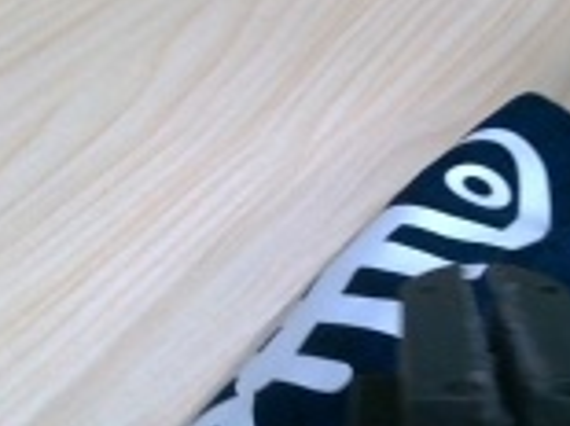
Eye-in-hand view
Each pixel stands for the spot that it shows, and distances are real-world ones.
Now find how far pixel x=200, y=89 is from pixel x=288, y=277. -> 9.5 centimeters
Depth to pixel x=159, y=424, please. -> 23.1 centimeters
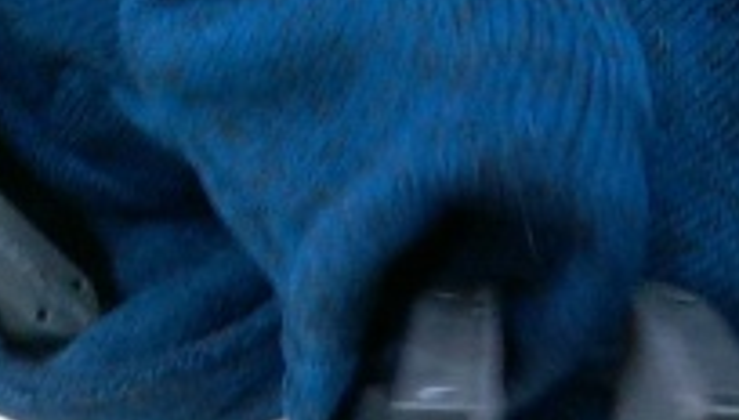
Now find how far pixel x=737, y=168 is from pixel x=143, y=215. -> 15.2 centimeters
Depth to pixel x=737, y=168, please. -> 10.5 centimeters
